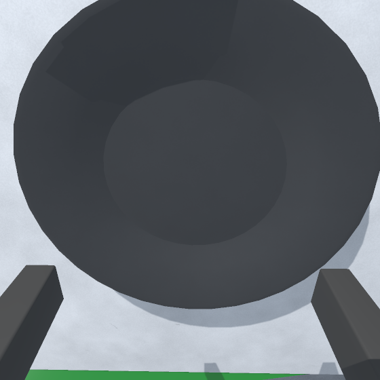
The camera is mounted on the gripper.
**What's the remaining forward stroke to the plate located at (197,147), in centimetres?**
8.0cm.

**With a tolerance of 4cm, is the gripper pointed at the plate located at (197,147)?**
Yes.

